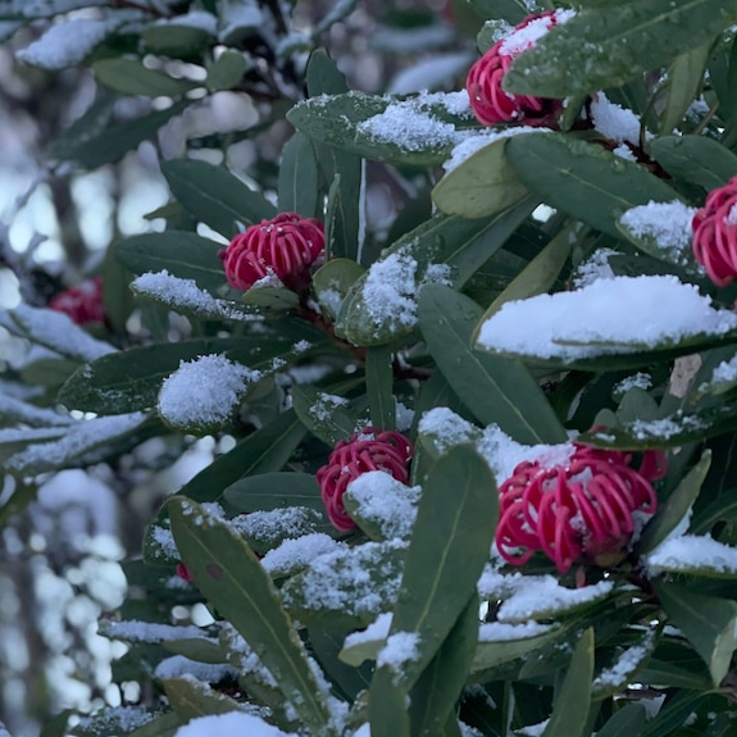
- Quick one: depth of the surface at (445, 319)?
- 89.2cm
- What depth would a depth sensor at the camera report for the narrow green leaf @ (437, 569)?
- 79.1cm
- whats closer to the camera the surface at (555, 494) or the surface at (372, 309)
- The surface at (555, 494)
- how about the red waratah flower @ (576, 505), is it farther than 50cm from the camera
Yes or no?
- Yes
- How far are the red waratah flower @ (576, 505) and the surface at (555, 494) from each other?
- 1.0cm
